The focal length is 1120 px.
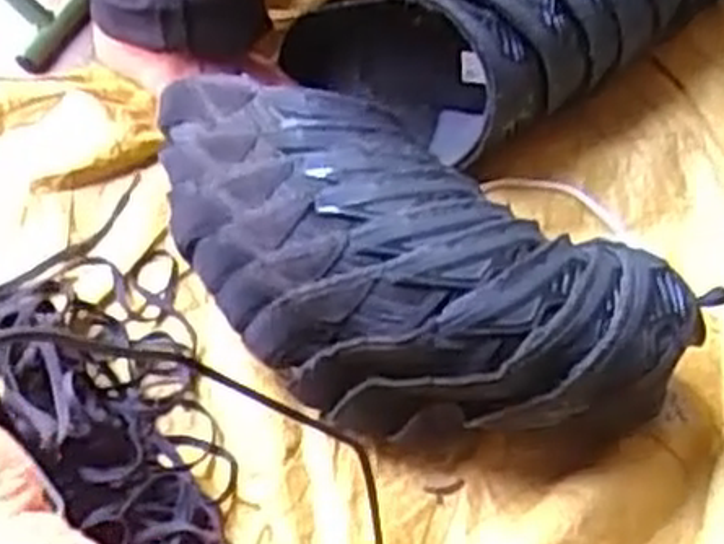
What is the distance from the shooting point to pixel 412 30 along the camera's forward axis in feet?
3.104

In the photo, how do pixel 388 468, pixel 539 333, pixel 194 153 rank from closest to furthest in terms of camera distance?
pixel 539 333 → pixel 388 468 → pixel 194 153

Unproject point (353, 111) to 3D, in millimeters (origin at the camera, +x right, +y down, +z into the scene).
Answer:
(-6, -115, 809)

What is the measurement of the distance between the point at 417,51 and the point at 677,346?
368mm

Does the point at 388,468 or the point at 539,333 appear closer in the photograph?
the point at 539,333

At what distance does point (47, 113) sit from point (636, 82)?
52.3 cm

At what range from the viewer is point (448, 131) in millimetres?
975

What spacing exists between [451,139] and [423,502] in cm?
33.3

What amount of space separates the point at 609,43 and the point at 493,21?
0.102m

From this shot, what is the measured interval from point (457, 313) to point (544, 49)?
0.277 m

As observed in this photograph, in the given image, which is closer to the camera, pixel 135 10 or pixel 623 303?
pixel 623 303

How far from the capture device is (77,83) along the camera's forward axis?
3.319 feet

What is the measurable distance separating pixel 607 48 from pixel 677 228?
0.160 meters

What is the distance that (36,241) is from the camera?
94.9 cm

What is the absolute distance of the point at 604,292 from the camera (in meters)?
0.723

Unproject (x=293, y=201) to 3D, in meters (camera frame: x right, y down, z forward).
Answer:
(-0.047, -0.049, 0.778)

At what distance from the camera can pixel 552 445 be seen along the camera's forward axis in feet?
2.609

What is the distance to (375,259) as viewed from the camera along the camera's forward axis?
2.424 feet

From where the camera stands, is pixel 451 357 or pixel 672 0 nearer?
pixel 451 357

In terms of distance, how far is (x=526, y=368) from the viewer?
0.707 metres

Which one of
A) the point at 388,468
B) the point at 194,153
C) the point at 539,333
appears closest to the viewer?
the point at 539,333

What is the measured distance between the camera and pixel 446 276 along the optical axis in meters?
0.724

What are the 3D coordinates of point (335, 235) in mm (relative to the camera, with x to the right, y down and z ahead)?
(-17, -25, 756)
